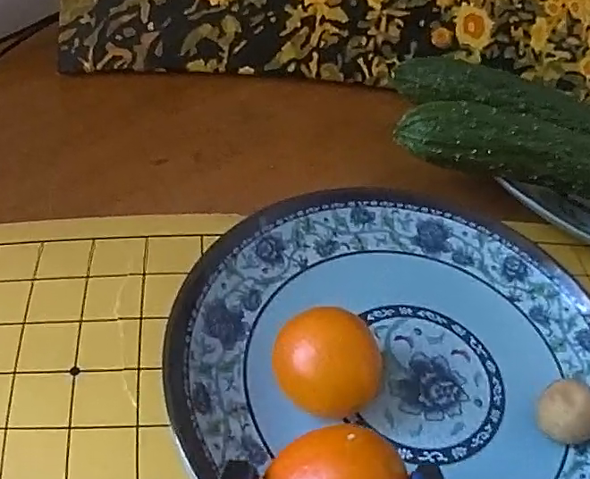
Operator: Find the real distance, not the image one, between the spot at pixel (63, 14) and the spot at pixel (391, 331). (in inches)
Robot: 11.6 inches
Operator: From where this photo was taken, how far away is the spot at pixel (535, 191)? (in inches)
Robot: 11.1 inches
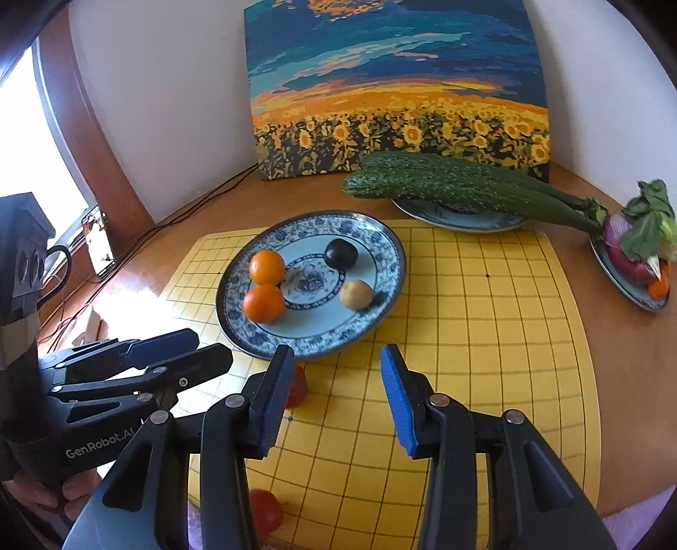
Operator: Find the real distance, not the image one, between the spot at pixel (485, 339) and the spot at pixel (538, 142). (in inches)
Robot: 12.5 inches
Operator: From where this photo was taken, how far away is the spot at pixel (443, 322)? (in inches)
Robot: 7.2 inches
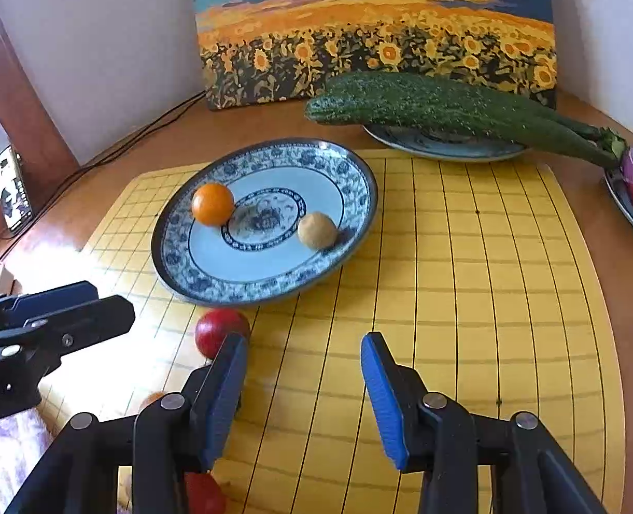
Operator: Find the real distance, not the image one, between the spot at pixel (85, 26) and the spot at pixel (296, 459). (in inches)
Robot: 24.7 inches
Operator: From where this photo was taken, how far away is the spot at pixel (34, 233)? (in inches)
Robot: 14.0 inches
